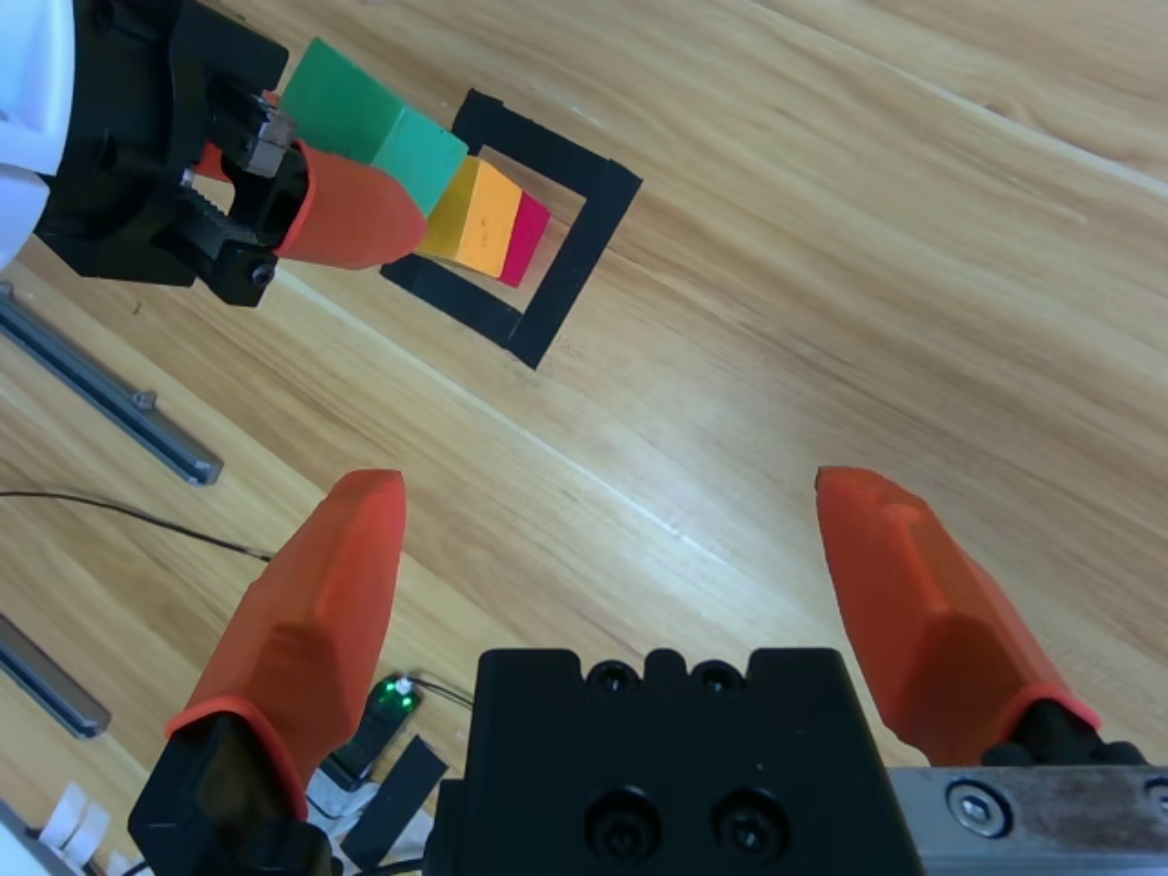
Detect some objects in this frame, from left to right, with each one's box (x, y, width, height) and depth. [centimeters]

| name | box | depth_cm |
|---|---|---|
| grey metal bar | [0, 281, 223, 204] | 40.9 |
| grey metal bar | [0, 615, 111, 124] | 45.2 |
| black electronic device | [321, 675, 101, 117] | 37.2 |
| black square tape frame | [381, 89, 261, 280] | 33.5 |
| yellow block | [418, 157, 104, 120] | 27.3 |
| red block | [500, 192, 51, 96] | 32.4 |
| grey metal bar | [889, 766, 279, 110] | 7.2 |

